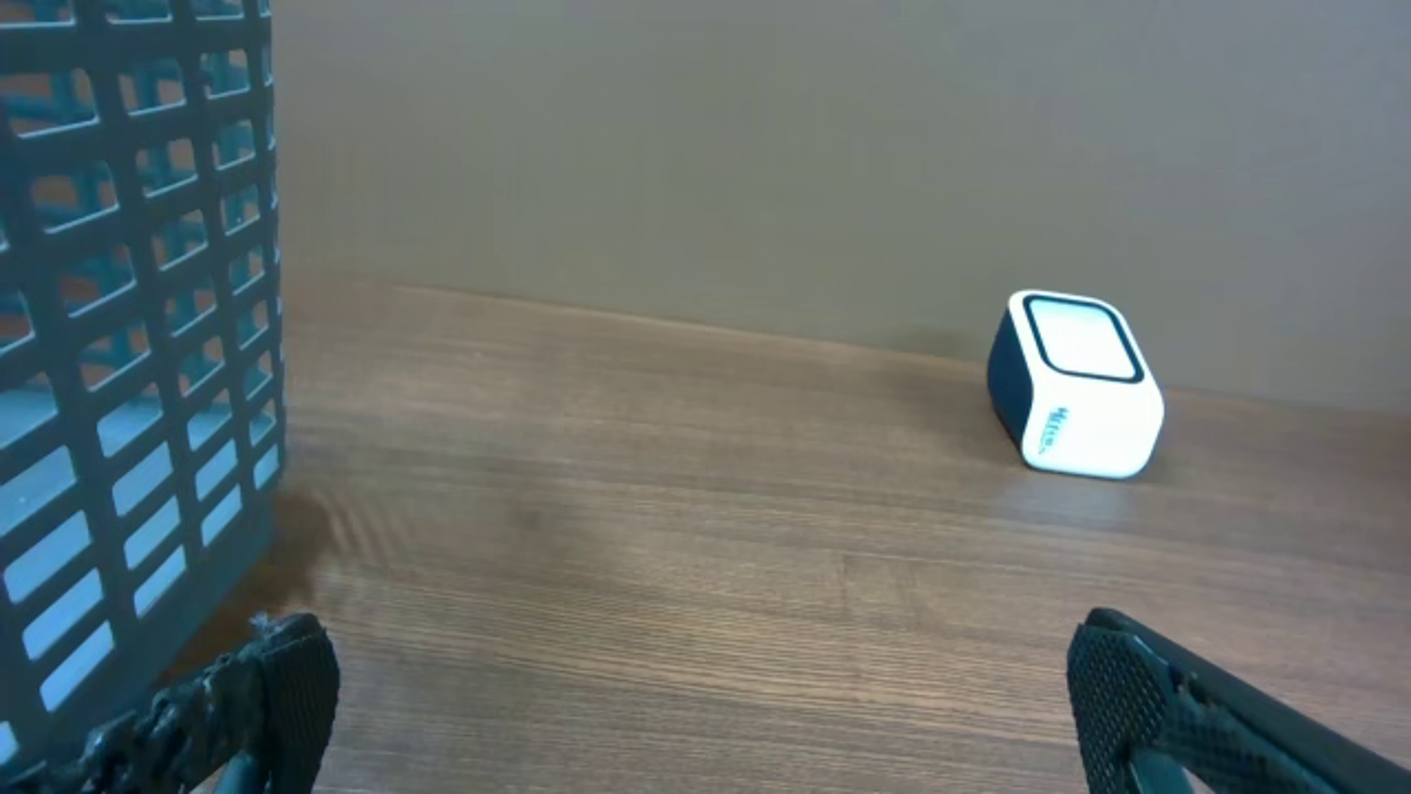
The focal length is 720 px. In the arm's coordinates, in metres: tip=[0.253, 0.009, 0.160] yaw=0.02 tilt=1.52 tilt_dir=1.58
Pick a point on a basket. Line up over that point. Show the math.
Basket: pixel (139, 199)
Spot straight below the gripper: below the image
Offset right in the image ≈ -0.166 m
Offset up in the image ≈ 0.140 m
Image right, in the arm's axes = (cos(yaw), sin(yaw)) = (cos(0.02), sin(0.02)) = (1.000, 0.020)
Image up, in the arm's axes = (-sin(yaw), cos(yaw)) = (-0.020, 1.000)
Move = offset right × image right + offset up × image up = -0.166 × (1.000, 0.020) + 0.140 × (-0.020, 1.000) = (-0.169, 0.137) m
Target = tip + move = (0.253, 0.009) + (-0.169, 0.137) = (0.084, 0.146) m
Distance to move = √((-0.169)² + 0.137²) = 0.218 m
Lined up before moving (within 0.02 m)? 0.218 ≥ 0.02, so no
